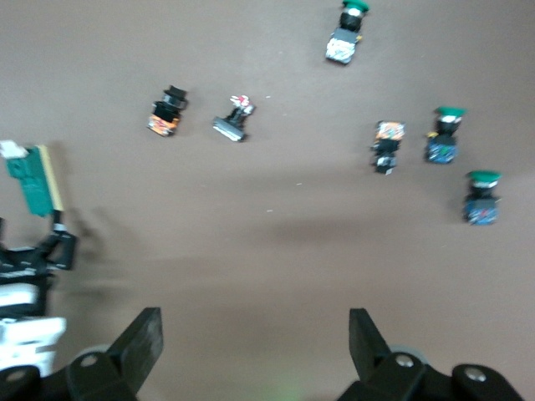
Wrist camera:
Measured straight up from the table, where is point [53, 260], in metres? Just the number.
0.063

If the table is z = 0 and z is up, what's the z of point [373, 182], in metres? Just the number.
0.000

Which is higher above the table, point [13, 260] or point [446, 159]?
point [13, 260]

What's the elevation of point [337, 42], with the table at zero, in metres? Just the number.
0.027

